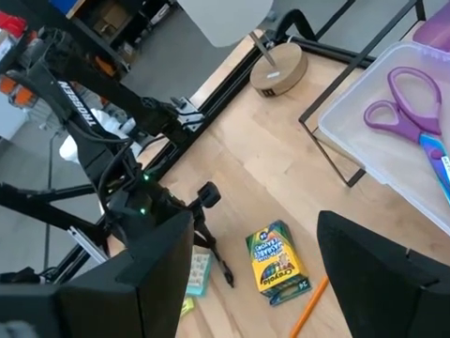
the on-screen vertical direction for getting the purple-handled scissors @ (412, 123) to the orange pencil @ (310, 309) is down
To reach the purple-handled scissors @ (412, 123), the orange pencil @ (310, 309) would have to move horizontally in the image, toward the right.
